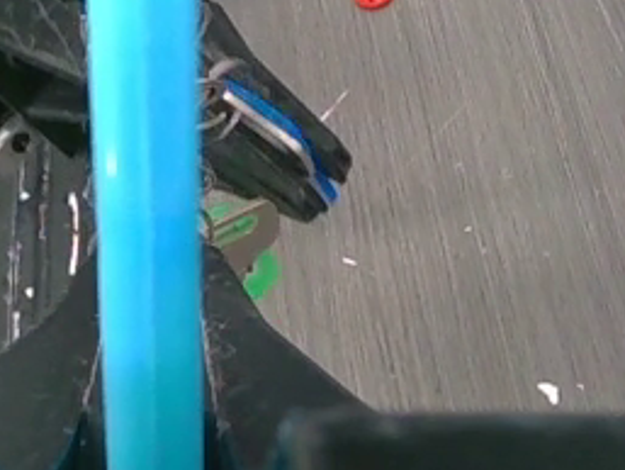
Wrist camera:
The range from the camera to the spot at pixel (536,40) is 50.4 cm.
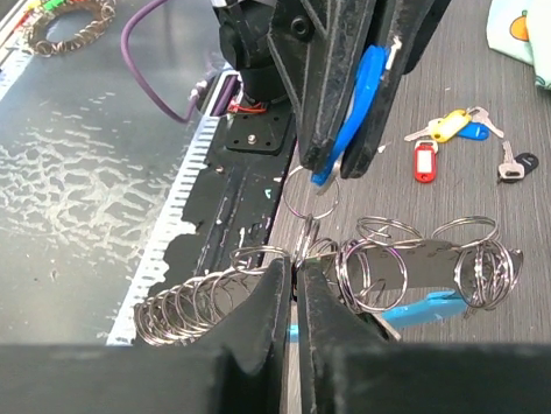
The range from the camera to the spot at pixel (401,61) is 11.9 cm.
